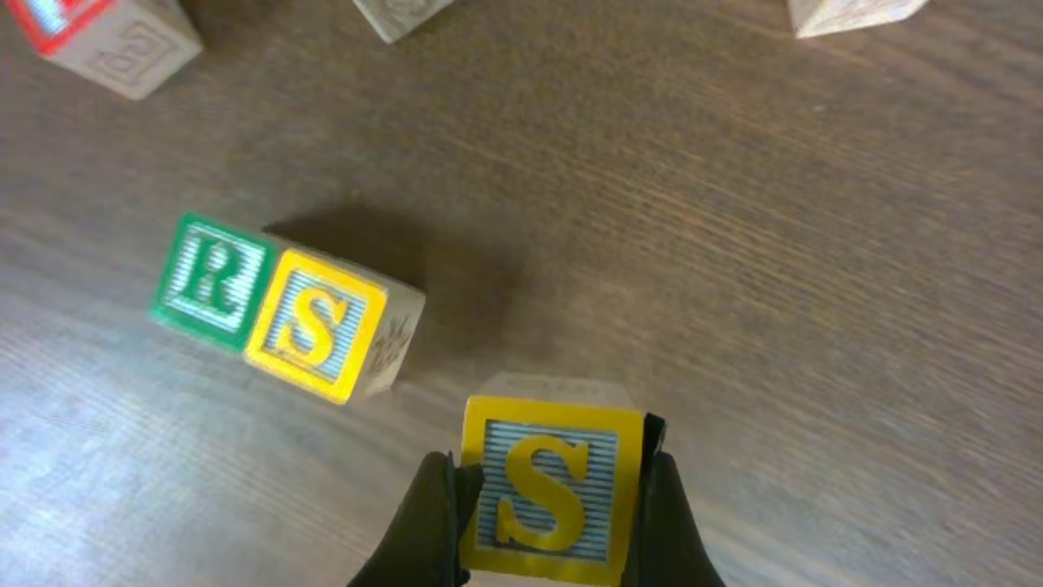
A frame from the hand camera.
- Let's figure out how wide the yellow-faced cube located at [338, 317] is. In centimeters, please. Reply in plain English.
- A gripper closing on the yellow-faced cube located at [338, 317] needs an opening of about 4.0 centimeters.
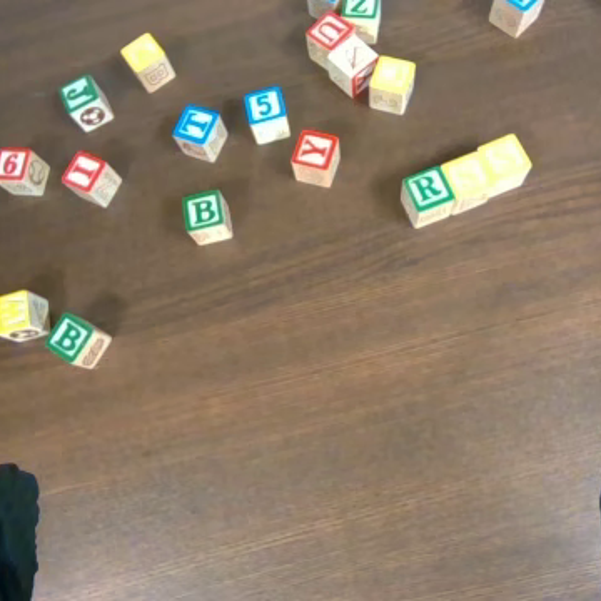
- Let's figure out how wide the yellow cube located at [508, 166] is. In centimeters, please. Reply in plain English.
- A gripper closing on the yellow cube located at [508, 166] needs an opening of about 3.3 centimeters.
